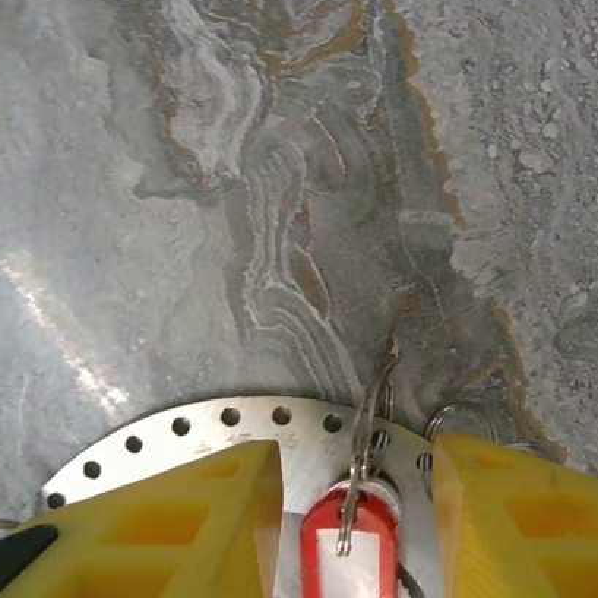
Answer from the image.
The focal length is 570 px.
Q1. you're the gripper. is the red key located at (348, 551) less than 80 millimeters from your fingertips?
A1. yes

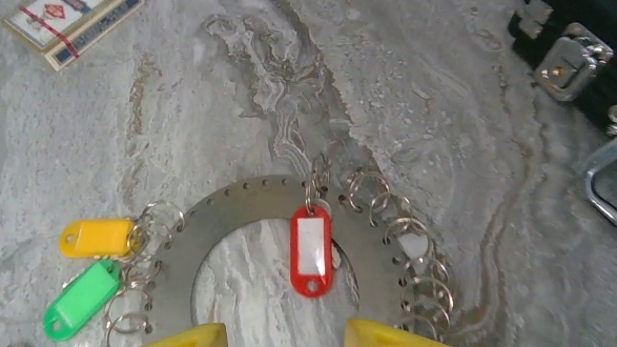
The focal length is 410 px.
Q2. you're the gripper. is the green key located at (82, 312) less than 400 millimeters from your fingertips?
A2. yes

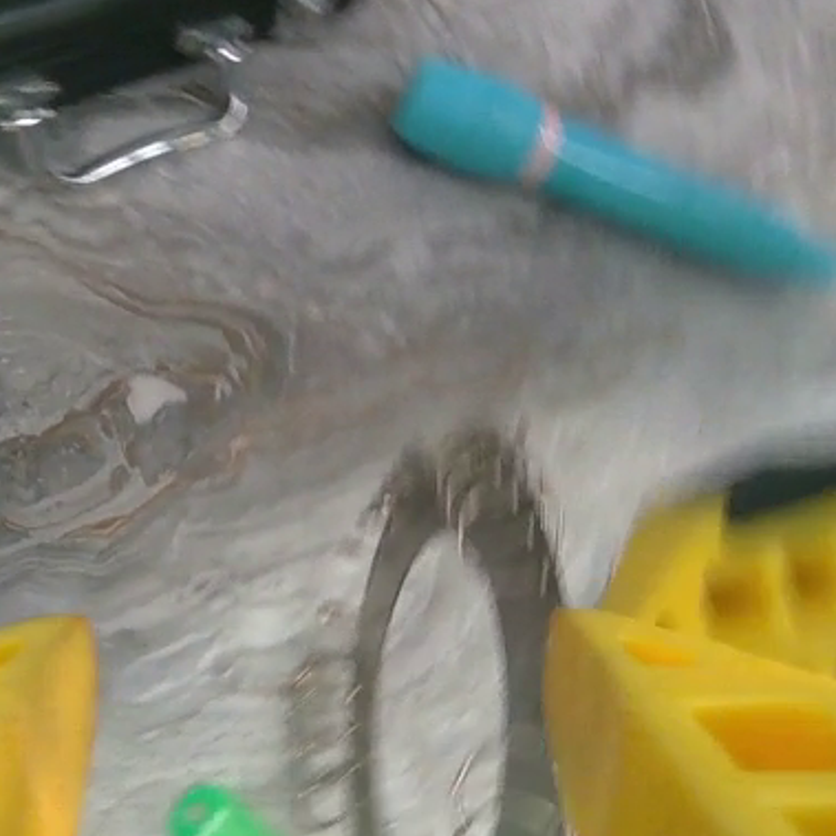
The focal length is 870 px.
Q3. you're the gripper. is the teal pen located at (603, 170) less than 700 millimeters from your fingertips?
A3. yes

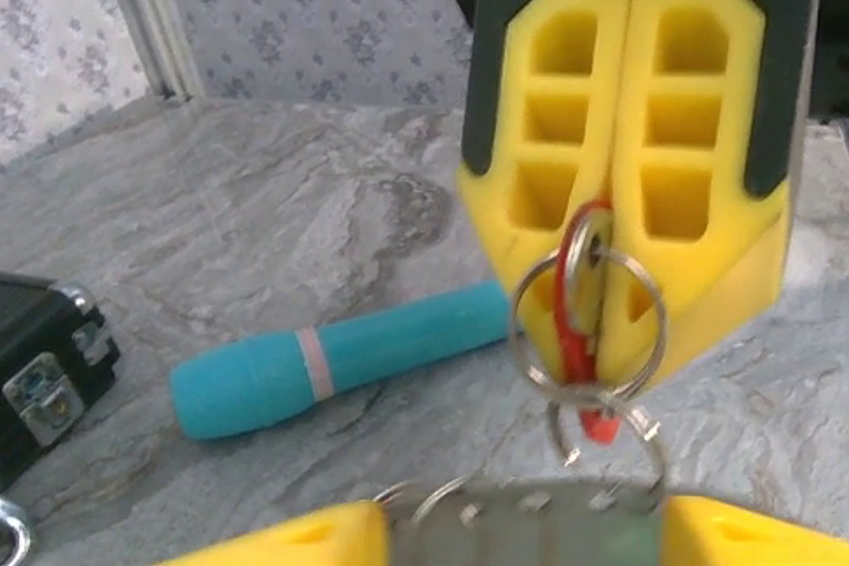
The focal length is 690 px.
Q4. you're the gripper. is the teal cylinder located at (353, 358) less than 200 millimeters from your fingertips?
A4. no

